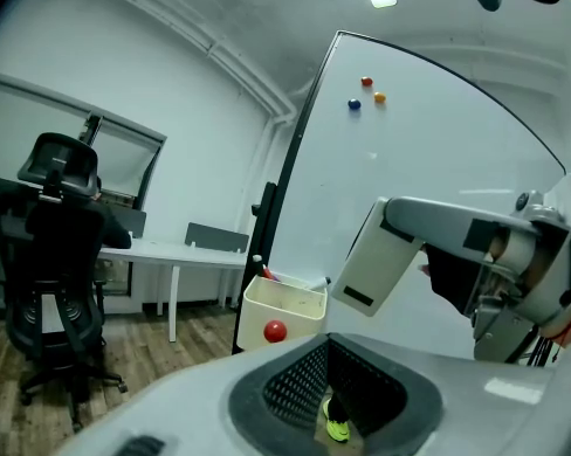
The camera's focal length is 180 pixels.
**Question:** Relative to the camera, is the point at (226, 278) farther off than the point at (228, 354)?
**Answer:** Yes.

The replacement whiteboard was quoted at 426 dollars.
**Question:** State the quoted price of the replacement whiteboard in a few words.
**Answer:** 426 dollars

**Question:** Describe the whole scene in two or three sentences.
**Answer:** This is an office-like room with white walls and a wood-look floor, where a large whiteboard stands behind a robot arm. A cream container holding markers is at the whiteboard, and a dark mesh-sided opening is in the foreground. On the left, someone in dark clothing sits in a black office chair by a white desk.

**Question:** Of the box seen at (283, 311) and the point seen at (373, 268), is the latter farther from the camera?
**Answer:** No.

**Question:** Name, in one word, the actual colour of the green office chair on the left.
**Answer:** Black

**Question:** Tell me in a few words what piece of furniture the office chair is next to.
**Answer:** A white desk

